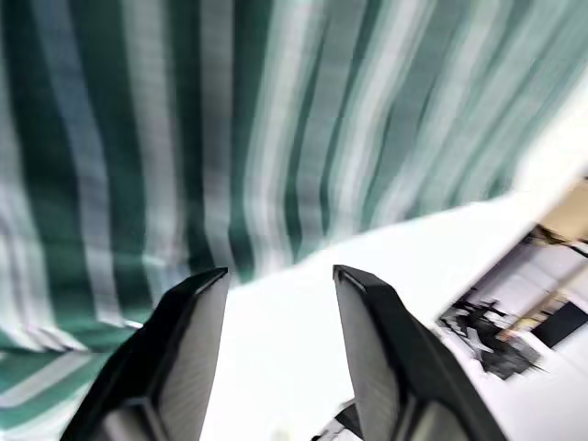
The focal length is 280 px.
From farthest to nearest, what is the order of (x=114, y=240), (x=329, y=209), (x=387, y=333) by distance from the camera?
1. (x=329, y=209)
2. (x=114, y=240)
3. (x=387, y=333)

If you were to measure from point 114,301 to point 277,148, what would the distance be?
7.7 cm

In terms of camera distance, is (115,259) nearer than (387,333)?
No

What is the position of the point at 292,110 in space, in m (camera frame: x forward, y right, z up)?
(0.094, 0.000, 0.044)

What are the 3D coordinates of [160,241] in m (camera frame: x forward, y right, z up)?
(0.095, -0.045, -0.001)

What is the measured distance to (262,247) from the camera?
0.370 ft

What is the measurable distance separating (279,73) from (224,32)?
0.018 m

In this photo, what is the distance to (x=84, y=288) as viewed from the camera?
89mm

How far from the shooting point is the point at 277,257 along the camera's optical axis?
11.8cm

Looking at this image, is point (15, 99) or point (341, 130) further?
point (341, 130)

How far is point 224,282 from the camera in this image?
9.1 centimetres

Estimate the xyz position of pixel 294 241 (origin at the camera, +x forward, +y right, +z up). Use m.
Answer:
(0.121, 0.001, -0.001)

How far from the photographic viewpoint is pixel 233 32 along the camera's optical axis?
77 millimetres

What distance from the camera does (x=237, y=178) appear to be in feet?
0.326

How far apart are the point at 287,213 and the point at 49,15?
8.6 cm

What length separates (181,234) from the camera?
0.098 metres

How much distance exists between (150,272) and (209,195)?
0.112 ft

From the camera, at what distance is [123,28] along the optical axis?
69mm

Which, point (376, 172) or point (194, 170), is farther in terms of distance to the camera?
point (376, 172)

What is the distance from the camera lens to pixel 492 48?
0.118 metres

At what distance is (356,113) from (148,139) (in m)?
0.074

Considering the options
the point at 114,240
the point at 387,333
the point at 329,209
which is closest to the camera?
the point at 387,333

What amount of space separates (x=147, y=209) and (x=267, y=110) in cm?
5.0
